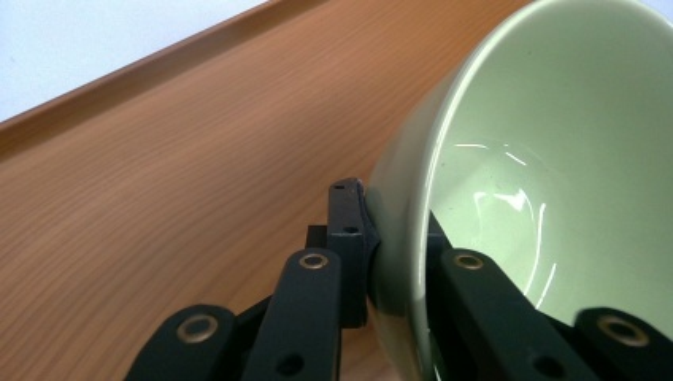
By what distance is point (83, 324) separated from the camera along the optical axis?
12.5 centimetres

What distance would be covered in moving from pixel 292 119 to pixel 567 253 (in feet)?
0.47

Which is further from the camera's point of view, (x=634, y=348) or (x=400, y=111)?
(x=400, y=111)

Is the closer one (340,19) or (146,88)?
(146,88)

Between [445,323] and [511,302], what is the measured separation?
1.5 centimetres

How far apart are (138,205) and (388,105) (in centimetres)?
13.2

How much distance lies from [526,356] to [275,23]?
0.600 ft

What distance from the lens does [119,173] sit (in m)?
0.14

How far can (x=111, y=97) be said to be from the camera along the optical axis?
0.478 ft

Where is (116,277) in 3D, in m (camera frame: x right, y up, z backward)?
(-0.085, -0.034, -0.132)

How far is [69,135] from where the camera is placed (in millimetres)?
139

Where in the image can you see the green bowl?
[548, 159]

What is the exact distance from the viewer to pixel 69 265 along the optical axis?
5.06 inches

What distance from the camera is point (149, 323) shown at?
132mm

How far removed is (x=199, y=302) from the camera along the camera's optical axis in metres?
0.14

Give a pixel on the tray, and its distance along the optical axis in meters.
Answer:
[157, 159], 0.148 meters

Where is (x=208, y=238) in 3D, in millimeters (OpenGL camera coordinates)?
(-54, -21, -146)

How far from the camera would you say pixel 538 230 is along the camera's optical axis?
6.04 inches

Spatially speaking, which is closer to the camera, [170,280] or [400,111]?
[170,280]
